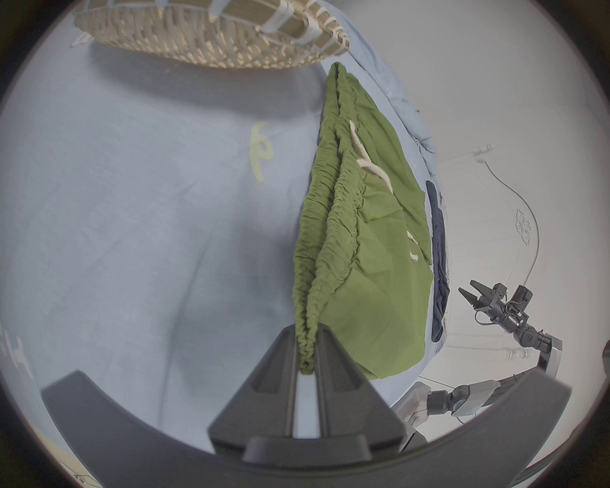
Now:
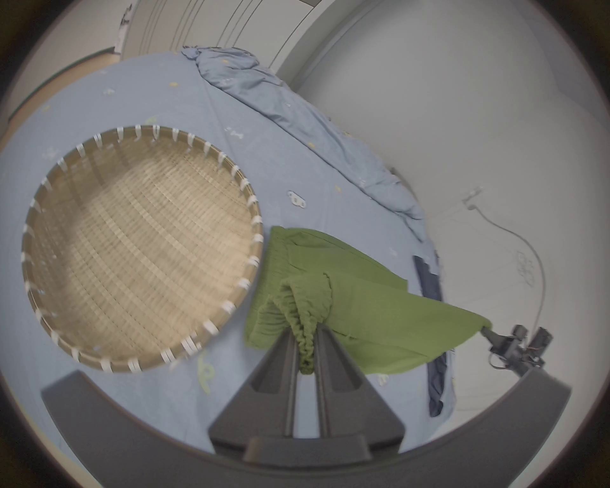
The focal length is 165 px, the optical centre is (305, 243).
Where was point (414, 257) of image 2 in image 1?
[427, 183]
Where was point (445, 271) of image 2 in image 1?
[447, 211]
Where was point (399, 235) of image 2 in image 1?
[416, 156]
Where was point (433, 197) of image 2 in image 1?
[444, 145]
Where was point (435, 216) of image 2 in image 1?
[443, 161]
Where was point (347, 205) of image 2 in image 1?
[379, 101]
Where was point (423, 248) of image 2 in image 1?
[432, 182]
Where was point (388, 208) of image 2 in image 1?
[408, 129]
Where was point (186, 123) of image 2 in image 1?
out of view
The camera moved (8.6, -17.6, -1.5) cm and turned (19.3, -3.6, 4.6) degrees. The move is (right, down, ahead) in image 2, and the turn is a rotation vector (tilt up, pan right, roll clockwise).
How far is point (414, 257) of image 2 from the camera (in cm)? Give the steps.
Match in image 1: (427, 183)
Lens distortion: too large to triangulate
Depth ≈ 67.2 cm
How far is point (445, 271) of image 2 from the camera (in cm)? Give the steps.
Match in image 1: (447, 211)
Lens distortion: too large to triangulate
Depth ≈ 90.0 cm
